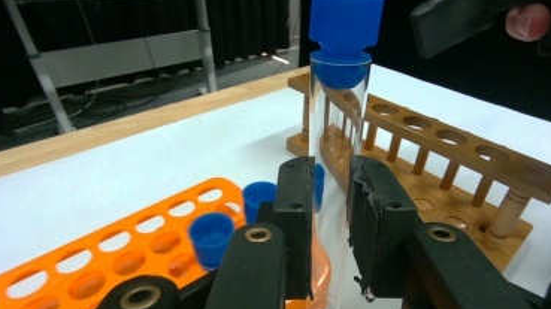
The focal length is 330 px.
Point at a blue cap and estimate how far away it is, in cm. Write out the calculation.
Pixel: (211, 230)
Endpoints: (199, 261), (217, 214)
Apparent size = √((217 - 199)² + (261 - 214)²) = 50 px
Real size ≈ 1.8 cm
Distance = focal length · real size / apparent size = 330 · 1.8 / 50 = 11.9 cm
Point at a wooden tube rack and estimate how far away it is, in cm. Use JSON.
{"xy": [492, 224], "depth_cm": 24.6}
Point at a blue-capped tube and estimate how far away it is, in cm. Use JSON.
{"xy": [345, 12], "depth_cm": 6.0}
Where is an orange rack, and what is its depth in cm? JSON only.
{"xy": [42, 297], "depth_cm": 16.7}
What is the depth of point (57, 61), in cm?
136.9
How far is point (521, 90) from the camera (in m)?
0.910
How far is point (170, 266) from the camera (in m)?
0.187
